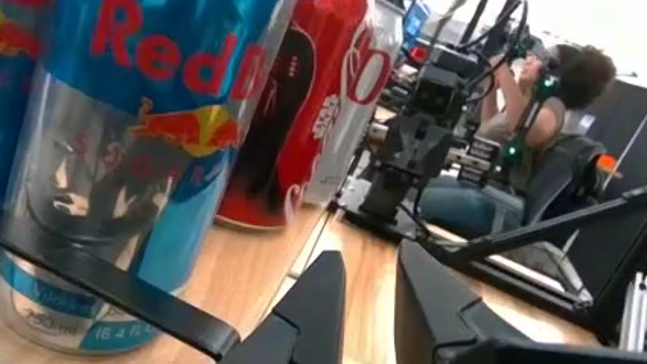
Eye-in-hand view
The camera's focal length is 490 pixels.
How far apart, point to point, are the spot at <105, 201> and the spot at <163, 67>?
Options: 0.4 inches | 1.4 inches | 0.7 inches | 2.7 inches
1.4 inches
What's the camera depth reading for the spot at <127, 178>?
Options: 12.5 inches | 7.4 inches | 21.0 inches | 4.4 inches
4.4 inches
Does the spot at <165, 312> fall at a range of less than 7 inches from the camera?
Options: No | Yes
Yes
